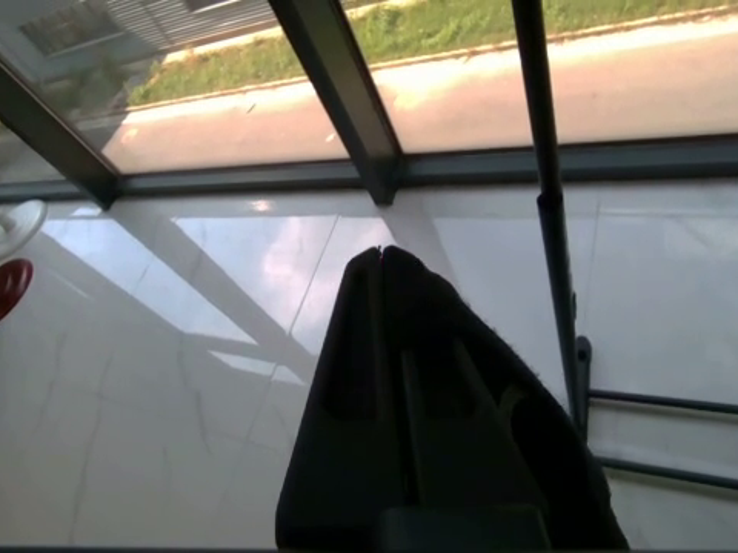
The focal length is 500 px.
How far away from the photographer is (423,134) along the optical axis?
52.40 inches

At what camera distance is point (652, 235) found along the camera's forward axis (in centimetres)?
107.8

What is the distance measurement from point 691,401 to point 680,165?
513 mm

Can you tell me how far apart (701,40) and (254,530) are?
52.69 inches

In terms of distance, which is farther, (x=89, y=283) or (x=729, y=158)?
(x=89, y=283)

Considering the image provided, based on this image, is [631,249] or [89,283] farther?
[89,283]

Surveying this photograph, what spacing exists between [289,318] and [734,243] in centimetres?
94.6

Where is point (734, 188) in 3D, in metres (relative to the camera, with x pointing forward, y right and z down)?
(1.071, 0.744, -0.181)

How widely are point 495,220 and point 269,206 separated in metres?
0.647

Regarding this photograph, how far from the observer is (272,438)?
3.601 ft

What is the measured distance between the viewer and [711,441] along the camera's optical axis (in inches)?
34.36

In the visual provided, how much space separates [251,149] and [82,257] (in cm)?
70.3

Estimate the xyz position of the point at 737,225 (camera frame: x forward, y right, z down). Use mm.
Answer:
(1033, 724, -101)

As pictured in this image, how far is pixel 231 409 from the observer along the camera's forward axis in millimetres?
1169

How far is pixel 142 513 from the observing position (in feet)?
3.655

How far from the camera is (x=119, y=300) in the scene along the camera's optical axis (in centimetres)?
148.7

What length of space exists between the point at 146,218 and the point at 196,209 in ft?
0.670

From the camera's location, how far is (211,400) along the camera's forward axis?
120.1cm

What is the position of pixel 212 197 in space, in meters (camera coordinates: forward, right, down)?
(1.575, -0.497, -0.252)

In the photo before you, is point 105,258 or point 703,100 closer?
point 703,100

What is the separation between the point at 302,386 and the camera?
114.5 centimetres
